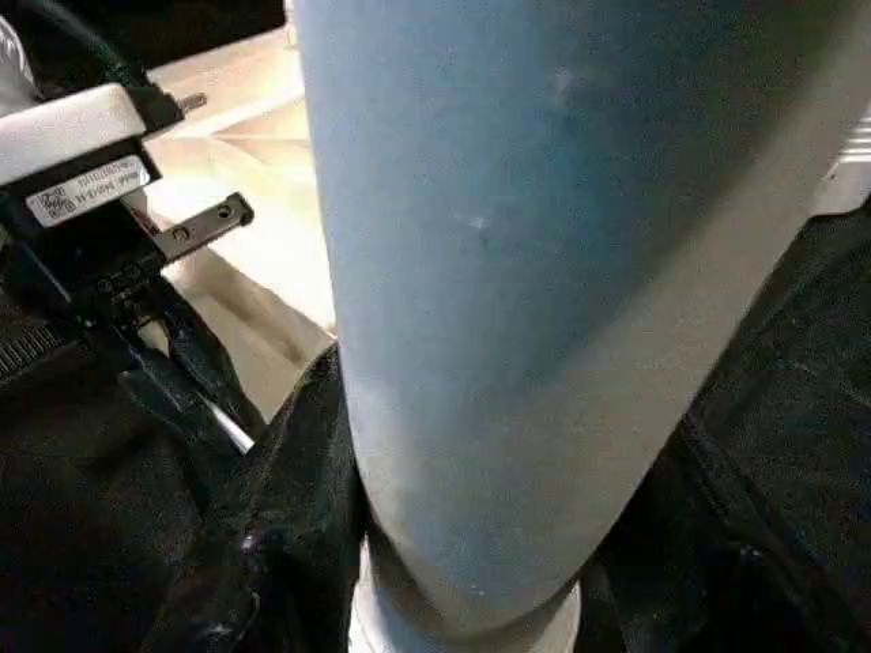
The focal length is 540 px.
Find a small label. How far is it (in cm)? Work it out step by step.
Pixel: (85, 189)
Endpoints: (81, 175), (95, 207)
Size in the image = √((95 − 81)² + (207 − 175)²) = 35 px
Actual size ≈ 1.0 cm
Depth = focal length × actual size / size in the image = 540 × 1.0 / 35 = 15.4 cm
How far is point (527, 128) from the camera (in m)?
0.040
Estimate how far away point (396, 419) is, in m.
0.062
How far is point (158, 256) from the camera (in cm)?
23.2
